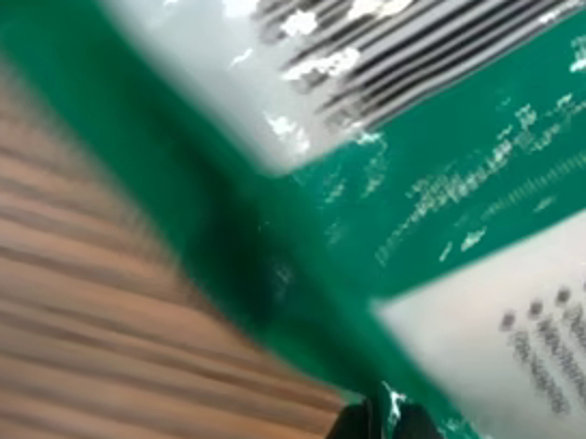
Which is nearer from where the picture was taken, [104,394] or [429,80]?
[429,80]

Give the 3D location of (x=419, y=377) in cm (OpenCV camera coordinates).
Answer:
(2.0, 2.5, 11.1)

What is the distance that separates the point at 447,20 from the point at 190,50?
0.118 feet

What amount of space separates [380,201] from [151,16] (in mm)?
41

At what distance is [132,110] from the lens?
0.335 feet

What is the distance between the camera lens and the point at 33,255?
11.5cm

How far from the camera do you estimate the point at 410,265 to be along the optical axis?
4.18 inches

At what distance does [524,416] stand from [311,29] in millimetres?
70

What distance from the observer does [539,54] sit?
9.2 cm

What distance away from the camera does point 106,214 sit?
107 mm

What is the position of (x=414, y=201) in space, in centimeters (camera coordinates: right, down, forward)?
(1.8, -0.3, 10.3)

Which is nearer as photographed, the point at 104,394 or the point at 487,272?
the point at 487,272

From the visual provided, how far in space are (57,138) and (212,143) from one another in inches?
0.88

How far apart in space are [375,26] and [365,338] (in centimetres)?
4.8

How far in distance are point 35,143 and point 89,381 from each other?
0.044m

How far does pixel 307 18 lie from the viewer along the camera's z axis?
0.097 m

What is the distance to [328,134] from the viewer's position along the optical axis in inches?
4.02

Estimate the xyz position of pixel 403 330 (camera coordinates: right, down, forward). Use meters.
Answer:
(0.018, 0.017, 0.109)

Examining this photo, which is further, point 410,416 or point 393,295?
point 393,295

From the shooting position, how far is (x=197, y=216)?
107 millimetres

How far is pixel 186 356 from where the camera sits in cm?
11.7
